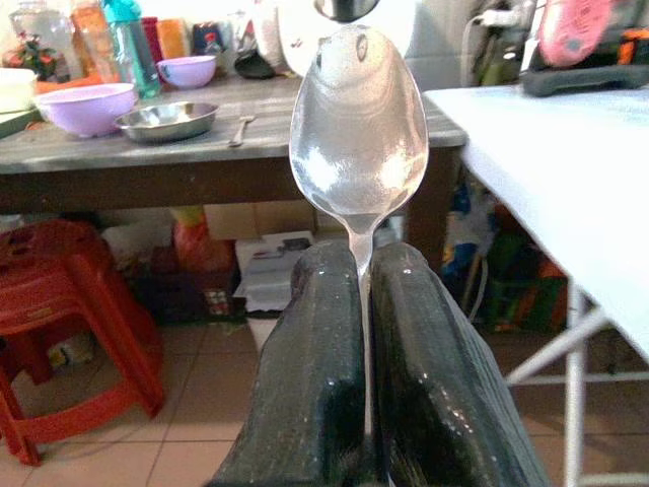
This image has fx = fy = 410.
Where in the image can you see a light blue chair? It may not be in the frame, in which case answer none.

none

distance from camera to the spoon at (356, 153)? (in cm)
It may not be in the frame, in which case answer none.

12.1

